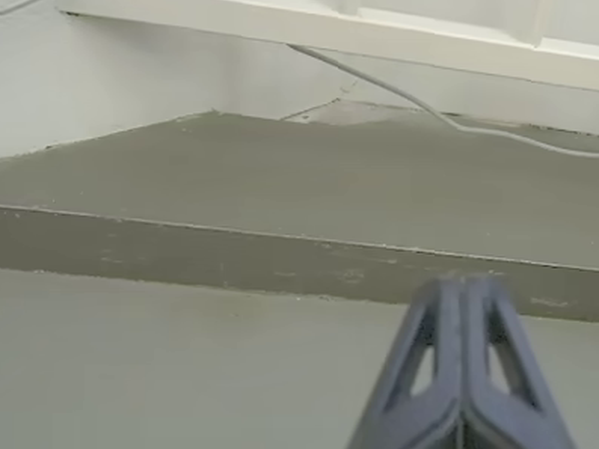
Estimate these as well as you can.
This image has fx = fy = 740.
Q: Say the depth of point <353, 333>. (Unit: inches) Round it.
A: 30 in
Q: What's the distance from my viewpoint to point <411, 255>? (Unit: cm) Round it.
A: 76 cm
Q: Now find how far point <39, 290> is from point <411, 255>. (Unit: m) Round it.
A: 0.37 m
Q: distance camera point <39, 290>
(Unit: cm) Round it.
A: 78 cm
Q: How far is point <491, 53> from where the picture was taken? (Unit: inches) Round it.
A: 30 in
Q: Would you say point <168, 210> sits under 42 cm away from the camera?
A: no
